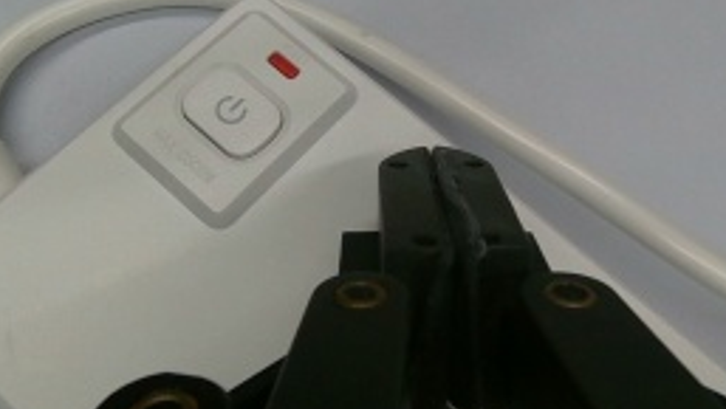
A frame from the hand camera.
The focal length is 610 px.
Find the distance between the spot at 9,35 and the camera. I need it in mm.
138 millimeters
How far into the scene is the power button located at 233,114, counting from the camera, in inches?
4.5 inches
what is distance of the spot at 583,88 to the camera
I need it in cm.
14.5 centimeters
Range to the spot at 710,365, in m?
0.093 meters
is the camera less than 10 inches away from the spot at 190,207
yes
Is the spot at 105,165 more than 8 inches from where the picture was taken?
no
